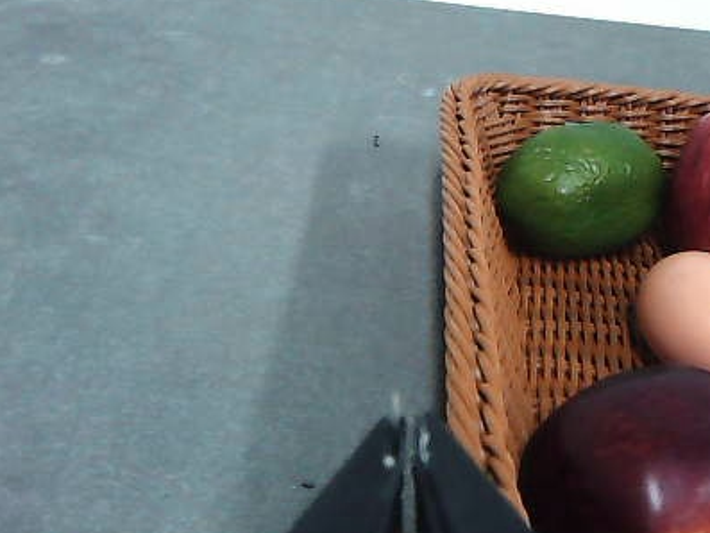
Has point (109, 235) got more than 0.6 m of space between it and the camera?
no
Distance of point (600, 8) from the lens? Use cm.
68.8 cm
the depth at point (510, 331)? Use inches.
10.9 in
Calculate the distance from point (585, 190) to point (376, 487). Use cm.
24.7 cm
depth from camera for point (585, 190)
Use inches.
12.7 in
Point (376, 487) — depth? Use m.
0.102 m
